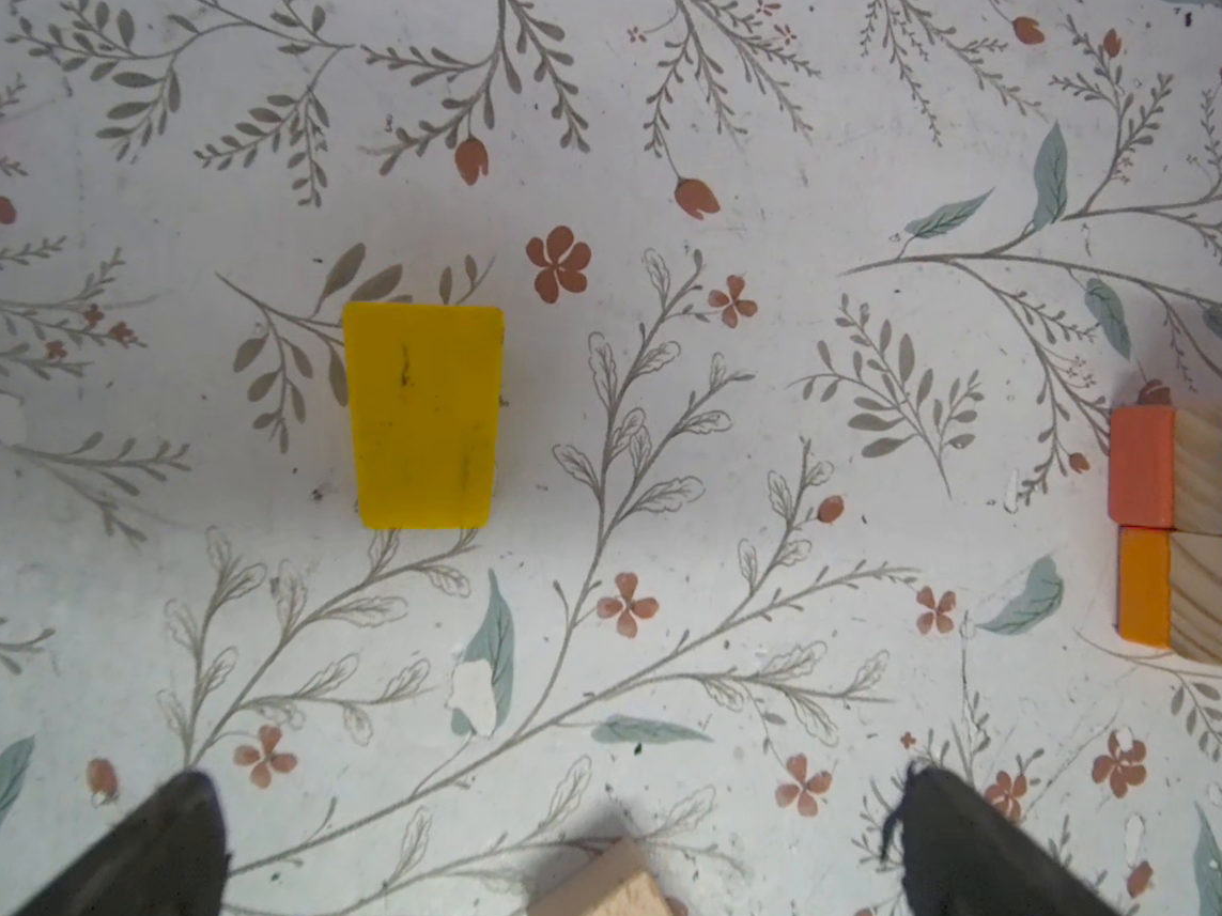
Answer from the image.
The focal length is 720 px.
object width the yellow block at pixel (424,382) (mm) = 29
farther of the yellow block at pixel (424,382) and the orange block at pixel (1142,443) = orange block
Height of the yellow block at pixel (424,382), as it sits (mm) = 39
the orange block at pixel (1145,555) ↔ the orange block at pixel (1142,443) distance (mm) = 28
